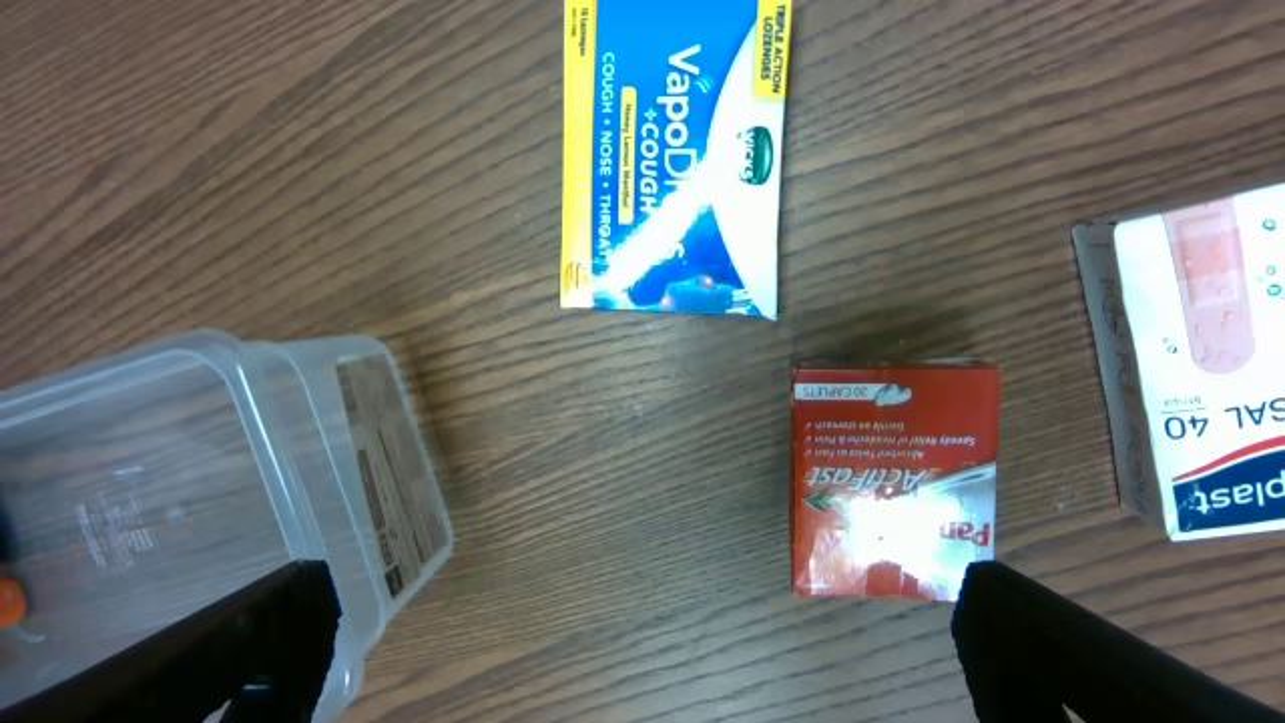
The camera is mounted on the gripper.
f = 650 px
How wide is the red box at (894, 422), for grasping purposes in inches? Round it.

3 inches.

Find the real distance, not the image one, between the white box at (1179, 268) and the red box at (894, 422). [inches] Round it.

4 inches.

